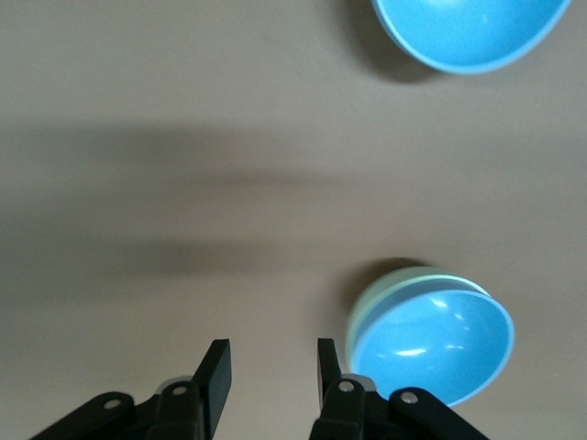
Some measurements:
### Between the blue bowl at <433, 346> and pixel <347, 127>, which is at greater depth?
The blue bowl at <433, 346>.

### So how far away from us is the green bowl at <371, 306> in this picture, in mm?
295 millimetres.

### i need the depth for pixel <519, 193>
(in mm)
322 millimetres.

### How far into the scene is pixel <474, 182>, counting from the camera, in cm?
31 centimetres.

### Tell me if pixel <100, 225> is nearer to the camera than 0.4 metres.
Yes.

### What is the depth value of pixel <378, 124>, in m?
0.29 metres.

